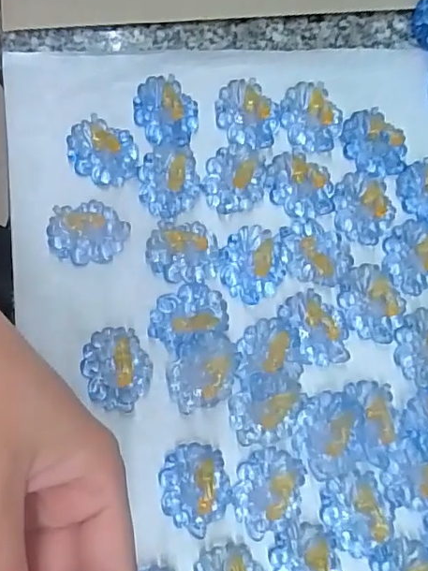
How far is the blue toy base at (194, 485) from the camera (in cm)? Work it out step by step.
Endpoints: (196, 442), (196, 537)
Physical size ≈ 4.2 cm
Apparent size = 537 − 442 = 95 px
Focal length ≈ 520 px
Depth = focal length × physical size / apparent size = 520 × 4.2 / 95 = 23.0 cm
